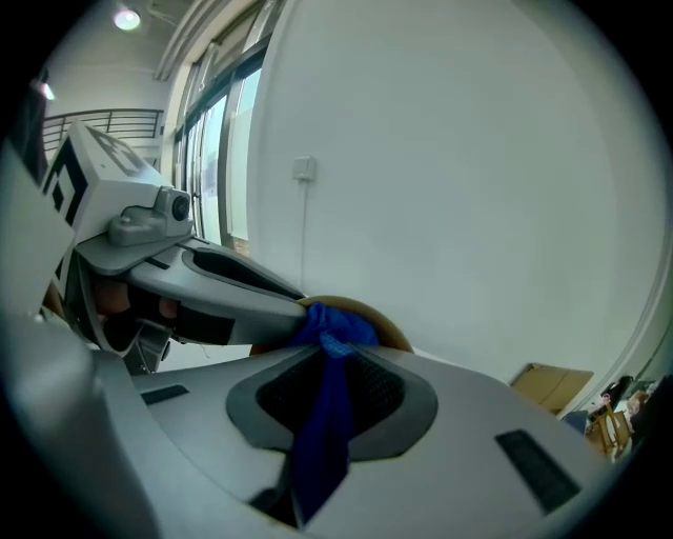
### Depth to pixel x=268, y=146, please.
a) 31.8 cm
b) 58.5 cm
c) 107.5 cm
b) 58.5 cm

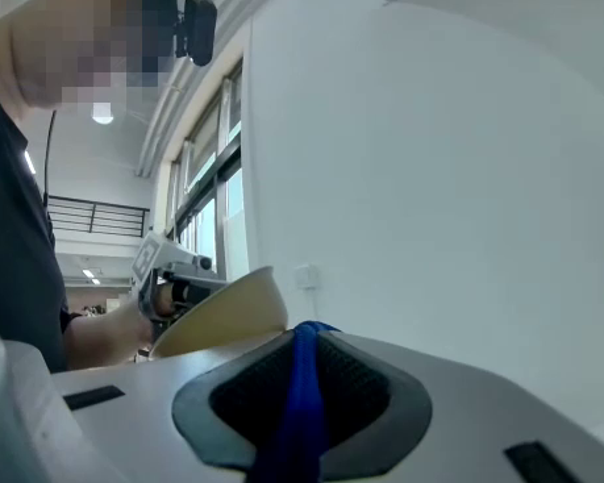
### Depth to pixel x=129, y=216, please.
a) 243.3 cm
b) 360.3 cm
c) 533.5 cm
b) 360.3 cm

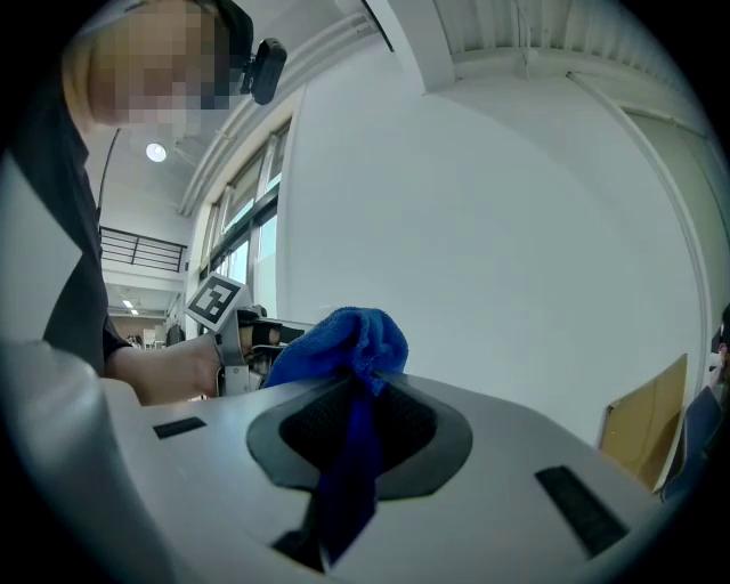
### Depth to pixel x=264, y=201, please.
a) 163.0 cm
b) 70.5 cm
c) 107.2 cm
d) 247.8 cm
a) 163.0 cm

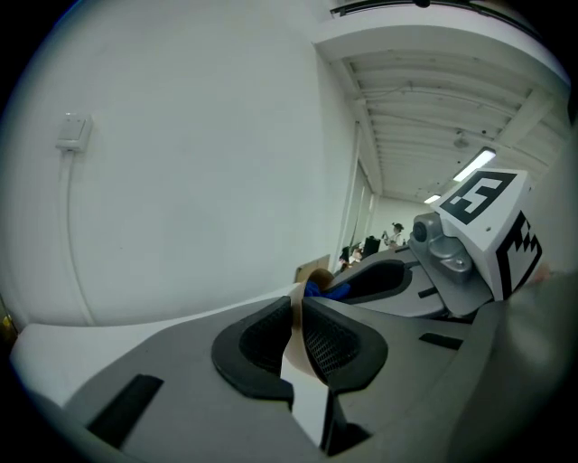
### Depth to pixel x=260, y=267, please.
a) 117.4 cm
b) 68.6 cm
b) 68.6 cm

